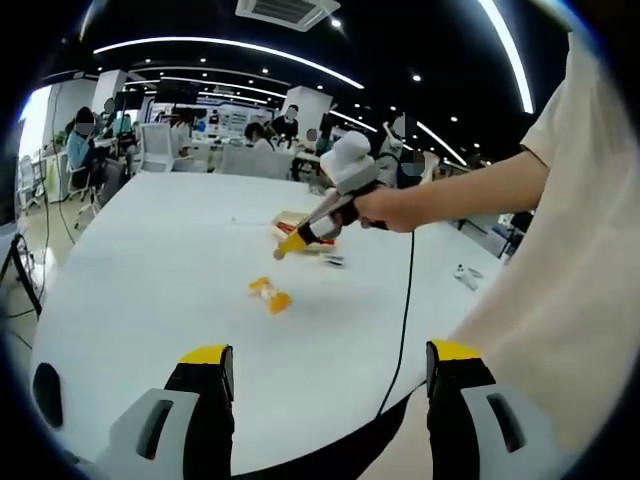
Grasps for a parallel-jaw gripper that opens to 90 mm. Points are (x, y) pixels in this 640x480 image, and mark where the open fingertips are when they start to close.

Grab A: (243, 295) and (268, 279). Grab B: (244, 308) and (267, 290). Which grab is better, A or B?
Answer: A

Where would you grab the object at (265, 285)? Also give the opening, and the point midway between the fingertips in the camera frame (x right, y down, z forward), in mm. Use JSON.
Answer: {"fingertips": [[260, 303], [279, 285]], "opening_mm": 66, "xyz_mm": [-102, 86, 377]}

